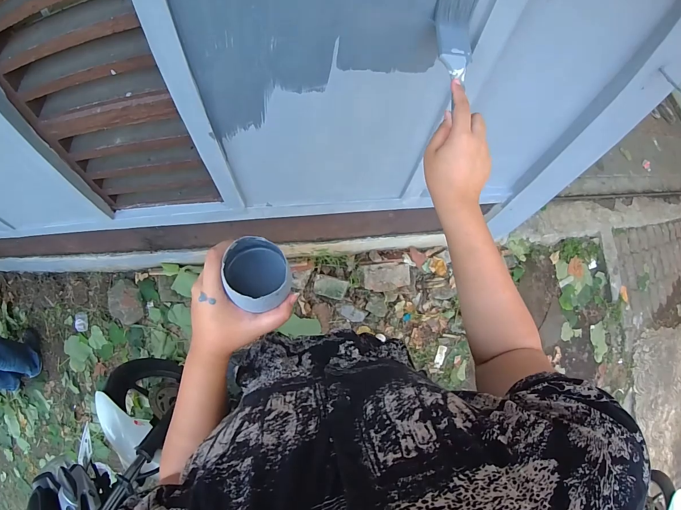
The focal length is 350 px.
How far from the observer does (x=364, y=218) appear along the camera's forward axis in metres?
1.122

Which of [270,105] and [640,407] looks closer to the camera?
[270,105]

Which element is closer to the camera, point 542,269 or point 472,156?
point 472,156

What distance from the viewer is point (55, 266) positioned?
1.251 metres

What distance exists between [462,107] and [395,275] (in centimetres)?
102.6

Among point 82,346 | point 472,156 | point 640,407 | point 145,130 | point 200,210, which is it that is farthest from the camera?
point 640,407

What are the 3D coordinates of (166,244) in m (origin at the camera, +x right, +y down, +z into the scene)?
(-0.661, -0.029, 1.219)

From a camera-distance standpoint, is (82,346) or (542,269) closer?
(82,346)

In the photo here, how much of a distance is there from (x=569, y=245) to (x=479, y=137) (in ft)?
5.377

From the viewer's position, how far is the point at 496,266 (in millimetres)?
405

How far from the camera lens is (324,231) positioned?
121.2 cm

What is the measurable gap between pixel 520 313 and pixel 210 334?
0.377 meters

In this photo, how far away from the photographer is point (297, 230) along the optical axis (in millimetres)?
1180

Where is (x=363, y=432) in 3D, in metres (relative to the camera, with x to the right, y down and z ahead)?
(0.017, 0.148, 0.263)

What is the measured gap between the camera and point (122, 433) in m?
0.802

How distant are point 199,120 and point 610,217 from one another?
7.148ft

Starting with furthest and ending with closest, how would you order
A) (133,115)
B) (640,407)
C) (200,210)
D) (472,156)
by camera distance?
(640,407)
(200,210)
(133,115)
(472,156)

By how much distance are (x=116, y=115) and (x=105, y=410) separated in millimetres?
875

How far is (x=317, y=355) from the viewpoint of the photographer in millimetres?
443

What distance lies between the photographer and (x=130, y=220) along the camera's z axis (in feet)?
2.921

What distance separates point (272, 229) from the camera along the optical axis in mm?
1162

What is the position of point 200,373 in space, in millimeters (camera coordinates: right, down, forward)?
(-163, 141, 372)

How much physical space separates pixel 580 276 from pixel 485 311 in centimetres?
166.6
